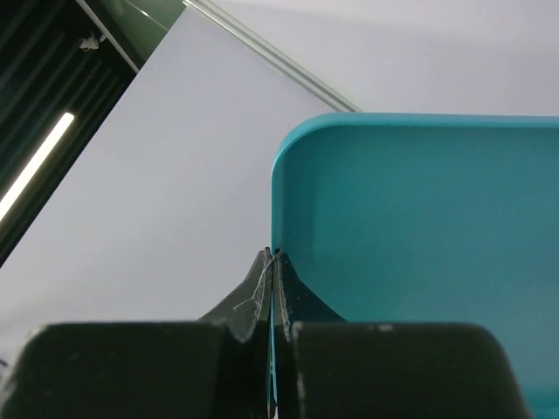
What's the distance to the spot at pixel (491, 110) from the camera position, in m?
0.536 meters.
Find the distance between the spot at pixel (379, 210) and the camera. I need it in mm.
160 millimeters.
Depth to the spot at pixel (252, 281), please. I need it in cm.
10.4 centimeters.
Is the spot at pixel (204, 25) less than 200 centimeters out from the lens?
Yes.
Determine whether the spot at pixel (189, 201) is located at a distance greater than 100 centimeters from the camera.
No.
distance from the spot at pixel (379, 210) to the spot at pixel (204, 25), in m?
0.850 meters.
